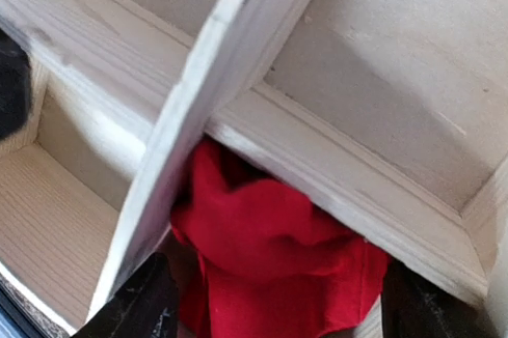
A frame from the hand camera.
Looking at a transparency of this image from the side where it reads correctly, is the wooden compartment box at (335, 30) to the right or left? right
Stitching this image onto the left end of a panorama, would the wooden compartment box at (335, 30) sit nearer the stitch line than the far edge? yes
